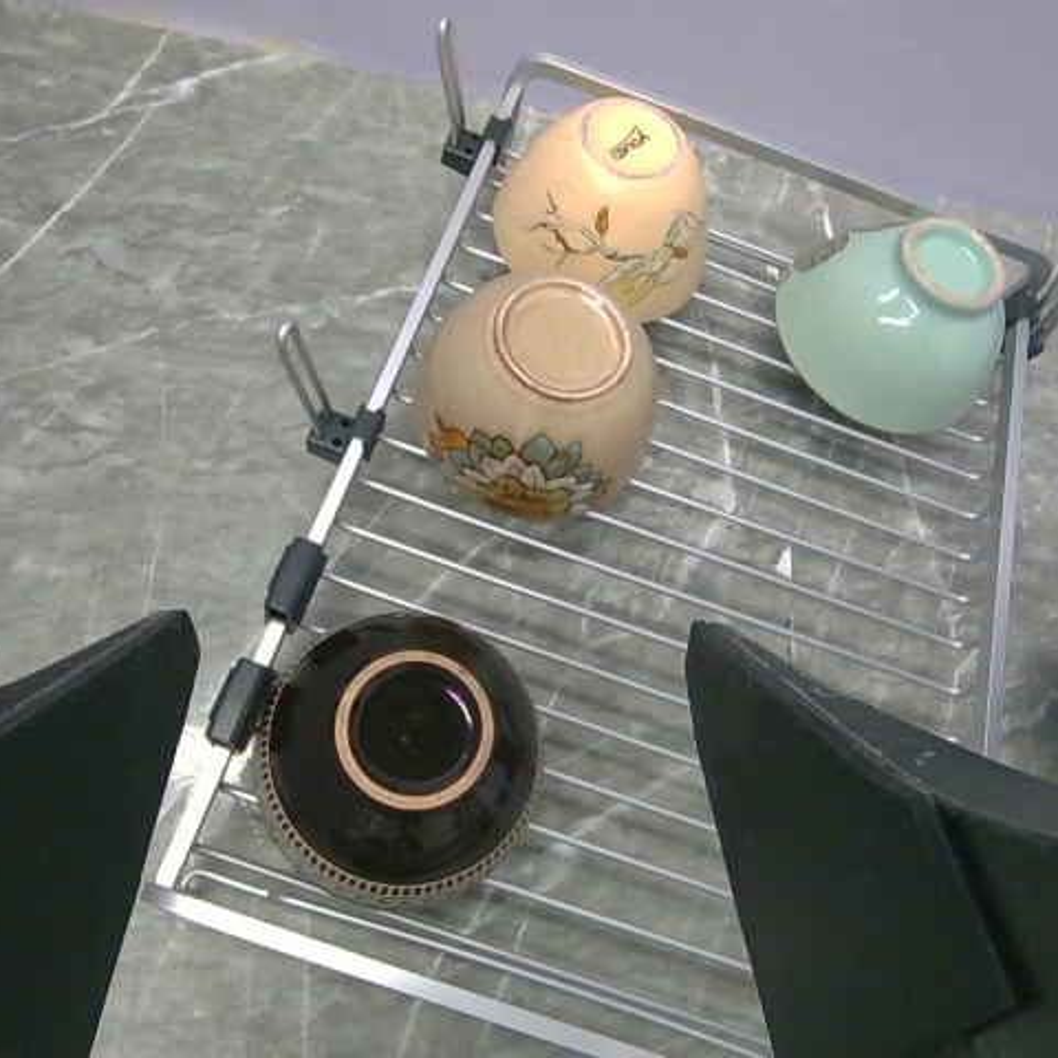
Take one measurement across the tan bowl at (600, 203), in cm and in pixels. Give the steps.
Actual size ~ 9.7 cm
Edges: (515, 164), (703, 235)
Apparent size = sqrt((703 - 515)**2 + (235 - 164)**2) = 201 px
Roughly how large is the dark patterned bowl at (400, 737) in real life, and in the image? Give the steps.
Actual size ~ 10.0 cm
Edges: (398, 616), (398, 904)
Apparent size = 904 - 616 = 288 px
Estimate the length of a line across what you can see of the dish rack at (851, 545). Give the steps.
Actual size ~ 30.0 cm
Edges: (334, 479), (1002, 693)
Apparent size = sqrt((1002 - 334)**2 + (693 - 479)**2) = 701 px
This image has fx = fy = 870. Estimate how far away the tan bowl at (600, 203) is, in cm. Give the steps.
Distance = focal length * actual size / apparent size = 870 * 9.7 / 201 = 42.0 cm
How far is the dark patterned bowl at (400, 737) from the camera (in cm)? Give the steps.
Distance = focal length * actual size / apparent size = 870 * 10.0 / 288 = 30.2 cm
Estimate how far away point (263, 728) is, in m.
0.31
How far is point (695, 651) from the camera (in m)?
0.14
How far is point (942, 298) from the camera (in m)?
0.40
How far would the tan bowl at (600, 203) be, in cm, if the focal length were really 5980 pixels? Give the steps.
Distance = focal length * actual size / apparent size = 5980 * 9.7 / 201 = 288.6 cm
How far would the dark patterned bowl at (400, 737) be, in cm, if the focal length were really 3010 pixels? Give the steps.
Distance = focal length * actual size / apparent size = 3010 * 10.0 / 288 = 104.5 cm
